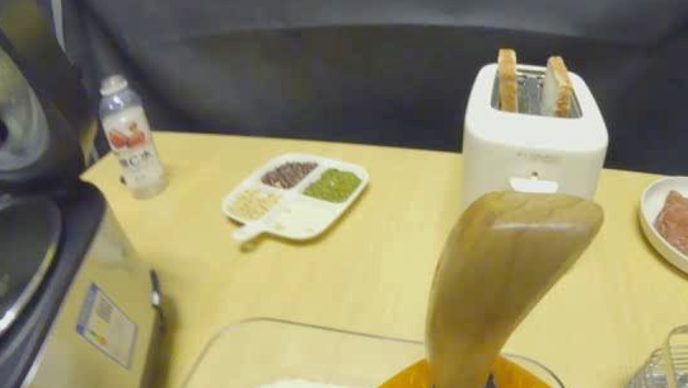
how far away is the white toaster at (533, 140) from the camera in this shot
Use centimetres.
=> Somewhere near 29.5 cm.
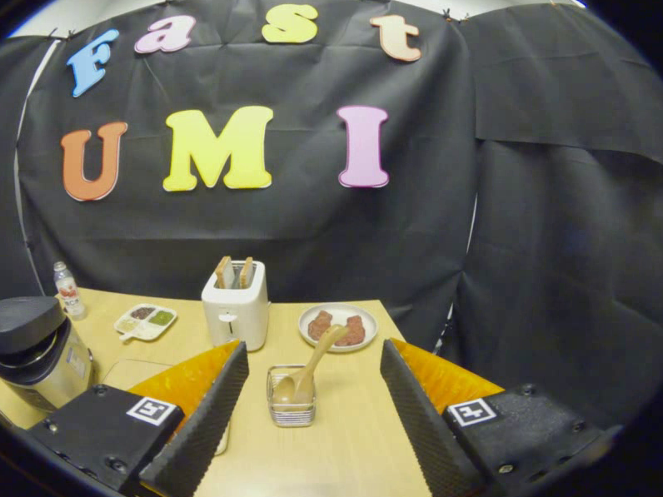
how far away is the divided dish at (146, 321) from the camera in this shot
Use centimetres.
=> Somewhere near 58.5 cm.
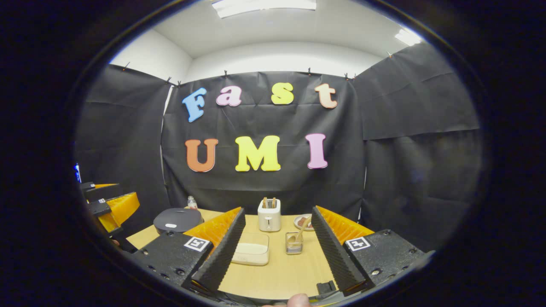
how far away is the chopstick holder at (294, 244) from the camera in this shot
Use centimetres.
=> Somewhere near 47.9 cm.
